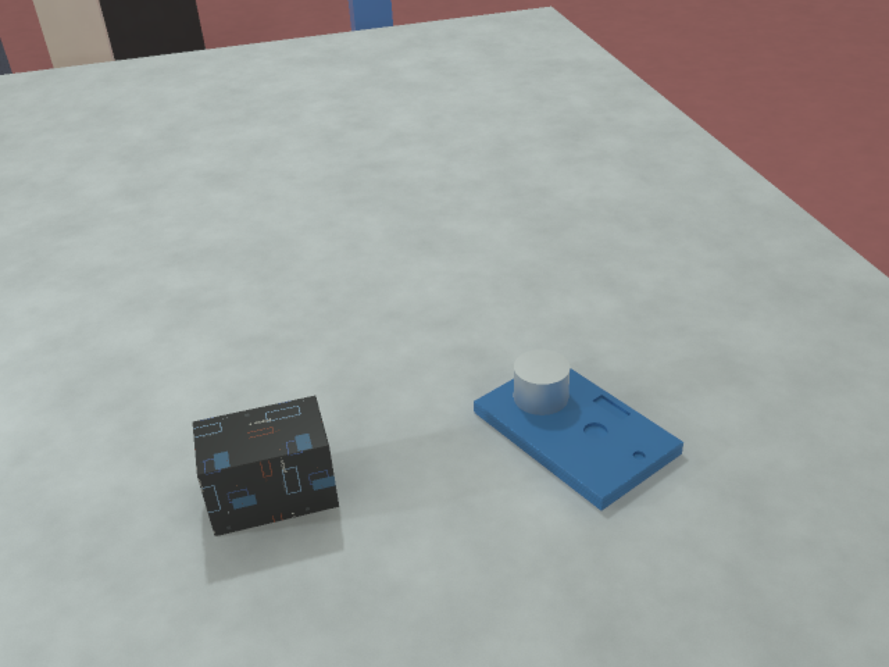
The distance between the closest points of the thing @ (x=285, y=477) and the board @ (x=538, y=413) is 5 inches.
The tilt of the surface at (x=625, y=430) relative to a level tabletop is 0°.
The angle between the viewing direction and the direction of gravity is 54°.
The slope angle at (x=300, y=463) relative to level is 90°.
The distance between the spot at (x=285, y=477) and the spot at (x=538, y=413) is 8 inches.
